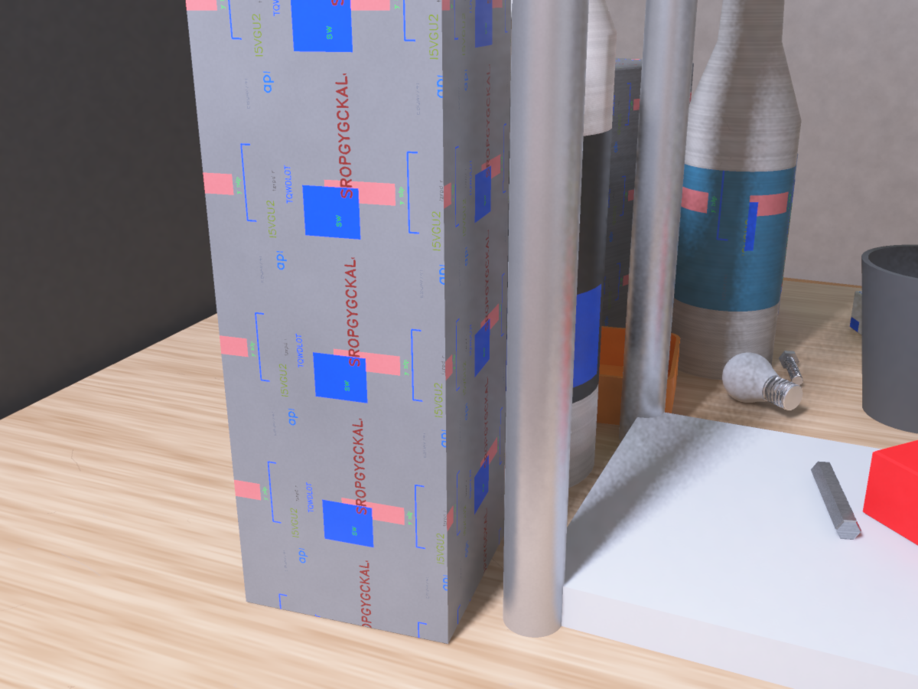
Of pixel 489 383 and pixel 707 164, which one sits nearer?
pixel 489 383

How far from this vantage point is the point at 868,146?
3055 millimetres

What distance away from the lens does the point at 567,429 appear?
0.288 meters

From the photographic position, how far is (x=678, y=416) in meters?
0.434

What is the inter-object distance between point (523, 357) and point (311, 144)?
86 millimetres

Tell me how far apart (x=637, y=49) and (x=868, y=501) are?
3148 mm

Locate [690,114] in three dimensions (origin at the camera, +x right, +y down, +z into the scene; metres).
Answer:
(0.121, -0.121, 0.489)

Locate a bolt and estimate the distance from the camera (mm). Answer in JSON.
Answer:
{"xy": [791, 366], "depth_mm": 515}

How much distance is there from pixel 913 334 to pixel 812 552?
6.14 inches

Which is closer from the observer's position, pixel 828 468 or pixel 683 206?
pixel 828 468

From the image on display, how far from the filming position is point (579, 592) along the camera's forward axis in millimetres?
308

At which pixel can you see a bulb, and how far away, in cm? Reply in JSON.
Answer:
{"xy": [759, 382], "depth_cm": 46.9}

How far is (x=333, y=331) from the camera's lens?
279mm

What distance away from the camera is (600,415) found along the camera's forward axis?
0.463m

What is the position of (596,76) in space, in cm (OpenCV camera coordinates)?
(5.1, -9.9, 34.7)

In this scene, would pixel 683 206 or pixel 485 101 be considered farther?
pixel 683 206

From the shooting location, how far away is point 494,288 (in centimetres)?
31.5

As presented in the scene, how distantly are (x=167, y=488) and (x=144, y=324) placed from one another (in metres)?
0.200

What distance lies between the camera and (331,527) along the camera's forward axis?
0.304 metres
